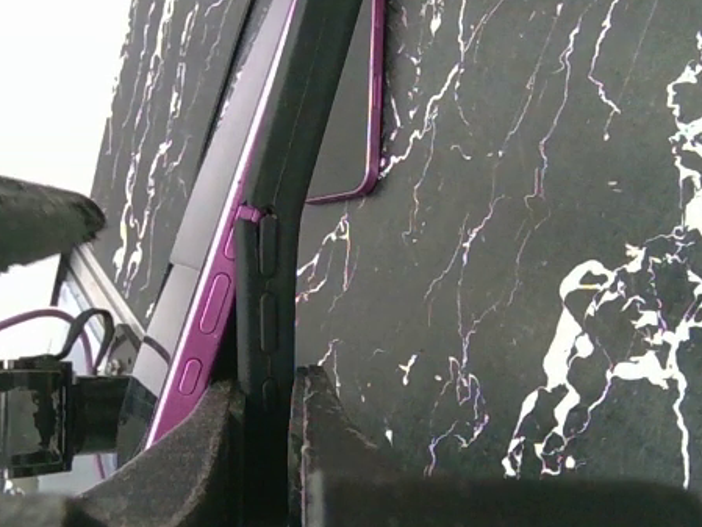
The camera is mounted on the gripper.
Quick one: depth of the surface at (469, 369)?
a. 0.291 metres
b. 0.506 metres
a.
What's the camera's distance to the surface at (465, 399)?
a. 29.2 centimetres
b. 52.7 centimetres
a.
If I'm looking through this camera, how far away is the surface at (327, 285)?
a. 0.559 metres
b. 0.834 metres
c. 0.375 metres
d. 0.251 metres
c.
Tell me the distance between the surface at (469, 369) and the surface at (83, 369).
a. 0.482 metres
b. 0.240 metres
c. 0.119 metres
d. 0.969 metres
a.
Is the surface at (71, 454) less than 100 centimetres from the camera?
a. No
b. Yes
b.
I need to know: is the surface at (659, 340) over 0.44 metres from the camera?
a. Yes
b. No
b.
